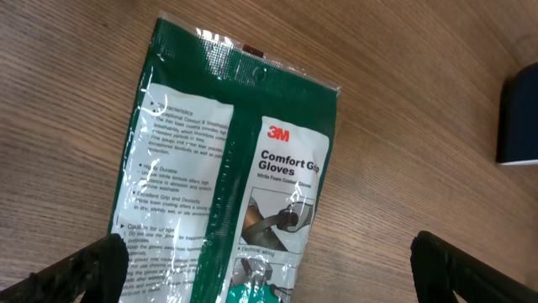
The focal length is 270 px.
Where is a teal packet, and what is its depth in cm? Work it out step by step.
Pixel: (230, 134)
Edges: (123, 153), (317, 199)
Span in pixels = √((317 − 123)² + (199 − 153)²) = 199 px
Physical span ≈ 13.0 cm
Depth = focal length × physical span / span in pixels = 270 × 13.0 / 199 = 17.6 cm
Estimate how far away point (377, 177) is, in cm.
24.6
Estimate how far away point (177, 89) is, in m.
0.164
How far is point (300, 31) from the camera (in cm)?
20.9
